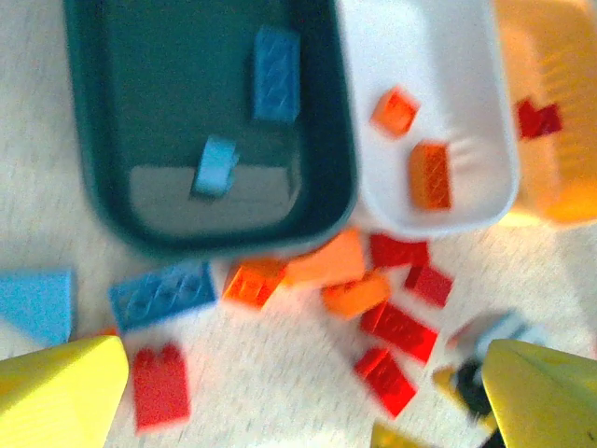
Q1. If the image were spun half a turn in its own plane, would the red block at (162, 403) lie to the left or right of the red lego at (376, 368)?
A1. right

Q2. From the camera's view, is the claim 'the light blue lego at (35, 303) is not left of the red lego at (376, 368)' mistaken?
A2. yes

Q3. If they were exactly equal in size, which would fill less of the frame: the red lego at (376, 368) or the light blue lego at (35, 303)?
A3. the red lego

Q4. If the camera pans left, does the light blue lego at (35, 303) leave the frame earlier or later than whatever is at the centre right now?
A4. later

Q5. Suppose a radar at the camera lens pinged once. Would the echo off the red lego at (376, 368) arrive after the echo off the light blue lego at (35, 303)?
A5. yes

